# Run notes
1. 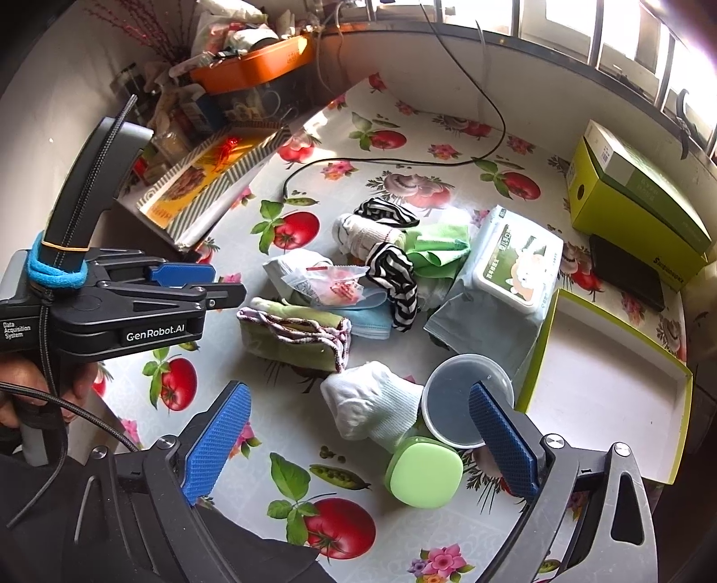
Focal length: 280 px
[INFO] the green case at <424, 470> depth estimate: 15.9cm
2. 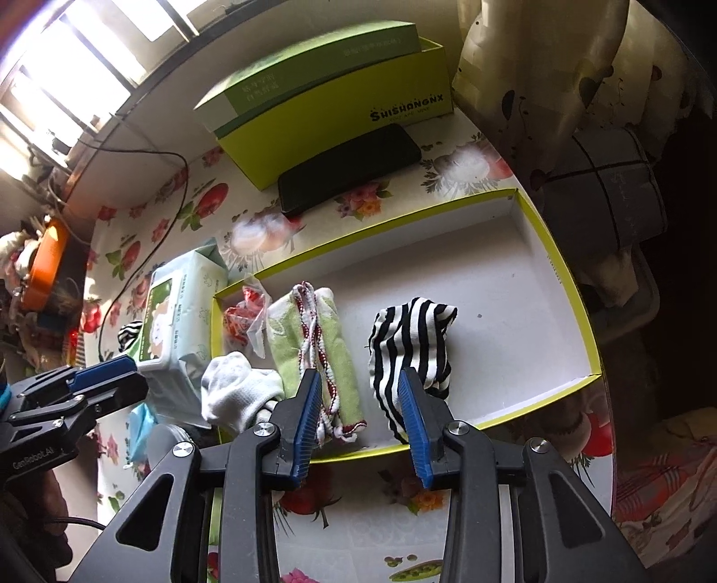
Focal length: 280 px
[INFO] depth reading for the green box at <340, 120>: 26.1cm
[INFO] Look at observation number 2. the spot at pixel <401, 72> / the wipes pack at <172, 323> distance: 33.7cm
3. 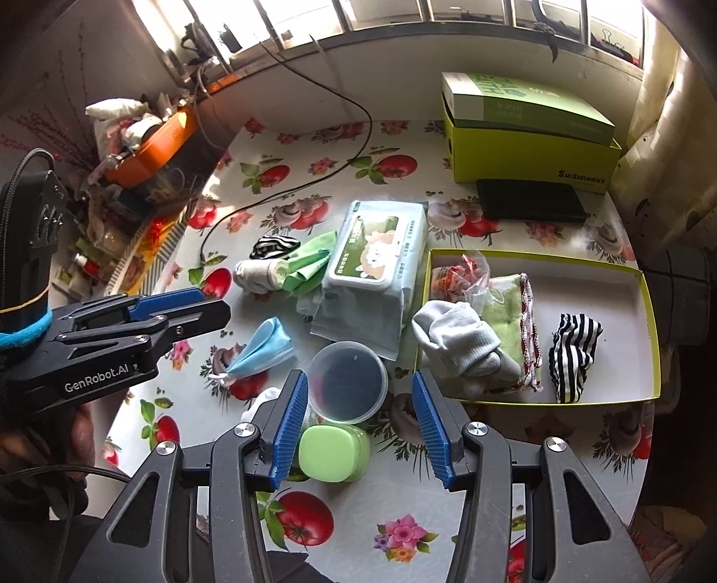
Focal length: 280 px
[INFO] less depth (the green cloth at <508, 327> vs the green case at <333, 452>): the green case
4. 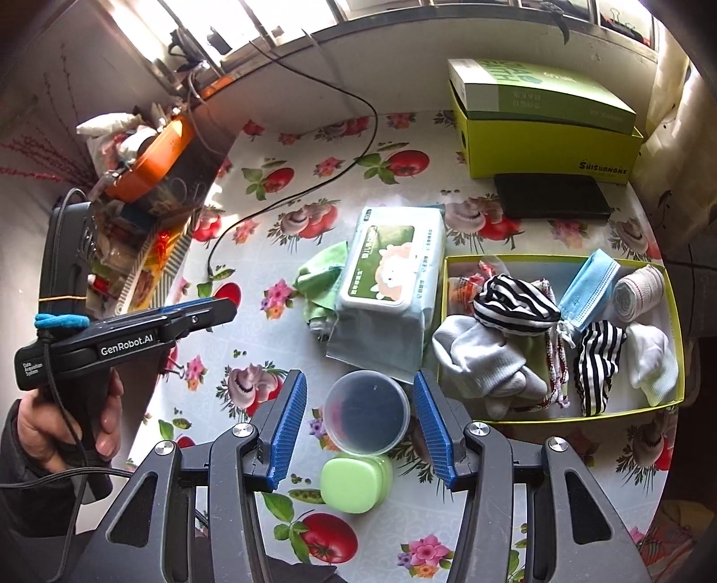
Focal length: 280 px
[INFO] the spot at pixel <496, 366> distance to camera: 18.3cm
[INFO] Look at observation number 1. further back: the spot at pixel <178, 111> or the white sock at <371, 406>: the spot at pixel <178, 111>
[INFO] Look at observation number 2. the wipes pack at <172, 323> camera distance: 20.3cm
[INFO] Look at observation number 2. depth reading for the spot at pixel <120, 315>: 36.1cm
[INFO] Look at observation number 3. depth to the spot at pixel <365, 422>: 25.7cm
